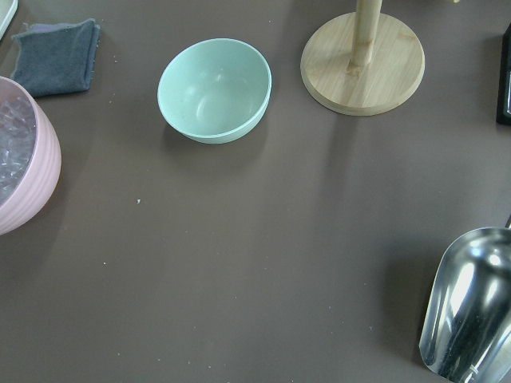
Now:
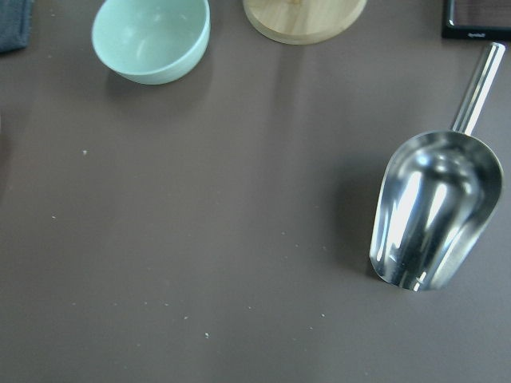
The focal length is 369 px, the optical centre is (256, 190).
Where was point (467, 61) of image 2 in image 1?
out of view
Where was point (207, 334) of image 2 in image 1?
out of view
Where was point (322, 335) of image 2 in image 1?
out of view
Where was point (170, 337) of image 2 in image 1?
out of view
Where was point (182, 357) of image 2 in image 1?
out of view
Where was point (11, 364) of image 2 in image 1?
out of view
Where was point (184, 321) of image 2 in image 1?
out of view
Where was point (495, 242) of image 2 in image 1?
out of view
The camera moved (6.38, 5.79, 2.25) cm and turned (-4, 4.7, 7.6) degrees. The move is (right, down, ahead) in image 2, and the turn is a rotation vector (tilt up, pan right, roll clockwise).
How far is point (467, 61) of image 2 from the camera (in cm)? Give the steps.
Match in image 1: out of view, so can't triangulate
Depth ≈ 38.2 cm
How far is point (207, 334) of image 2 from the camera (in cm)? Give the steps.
Match in image 1: out of view, so can't triangulate
Depth ≈ 34.4 cm
